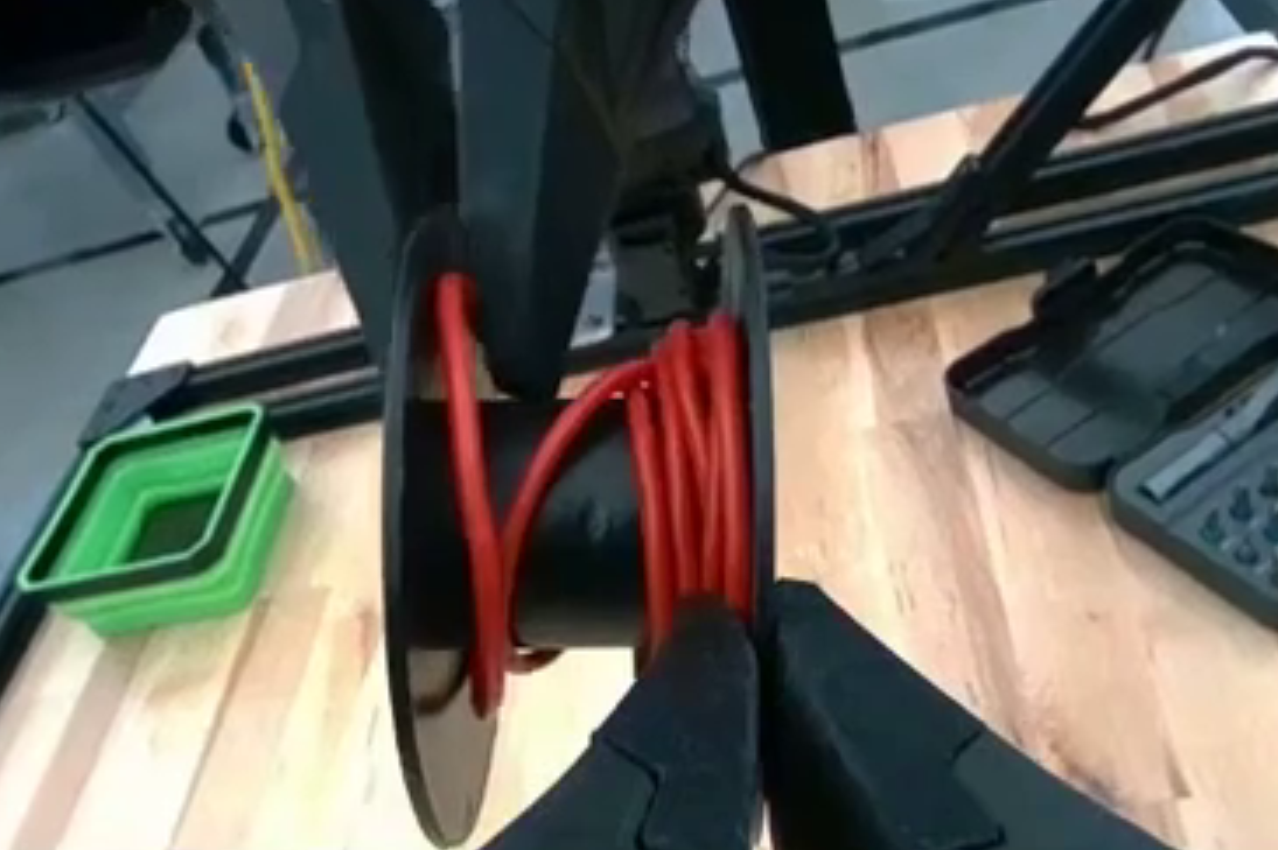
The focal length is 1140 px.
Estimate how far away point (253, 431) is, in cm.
59.3
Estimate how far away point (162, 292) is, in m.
2.577
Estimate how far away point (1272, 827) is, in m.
0.352
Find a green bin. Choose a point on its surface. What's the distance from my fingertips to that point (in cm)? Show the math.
Where the fingertips would meet: at (759, 649), depth ≈ 11.0 cm
Green bin: at (197, 470), depth ≈ 62.6 cm
Ahead = object depth - fingertip depth = 62.6 - 11.0 = 51.6 cm
Right of the fingertips ≈ -26.2 cm
Down from the fingertips ≈ -0.9 cm
Total distance = sqrt(ahead^2 + right^2 + down^2) = sqrt(51.6^2 + (-26.2)^2 + (-0.9)^2) = 57.9 cm
